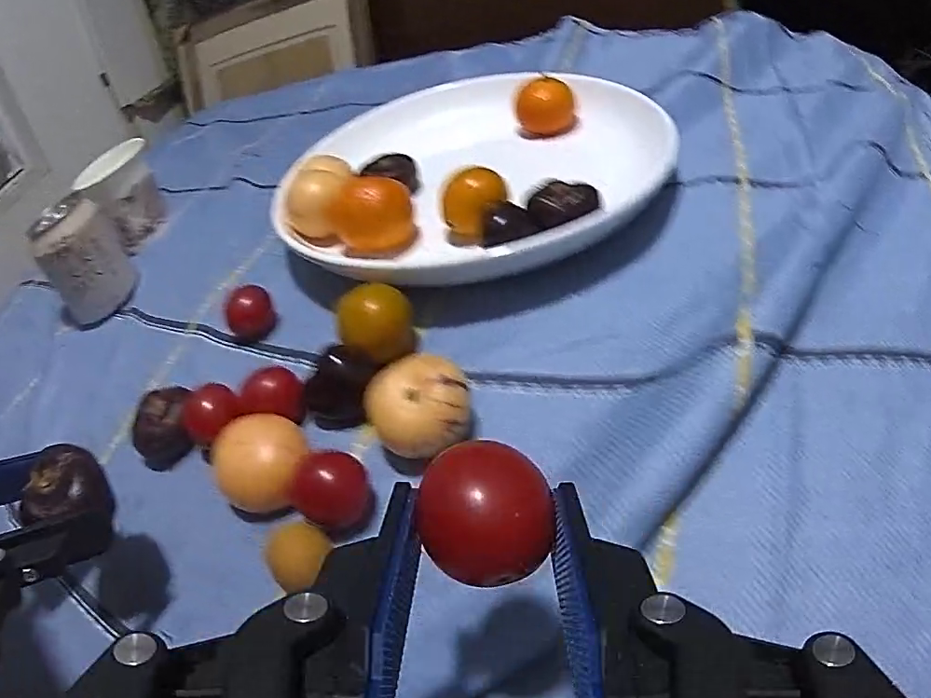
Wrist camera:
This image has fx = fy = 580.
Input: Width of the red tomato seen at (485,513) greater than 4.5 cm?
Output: No
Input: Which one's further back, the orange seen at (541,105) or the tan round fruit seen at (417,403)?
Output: The orange
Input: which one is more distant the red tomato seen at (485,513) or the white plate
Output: The white plate
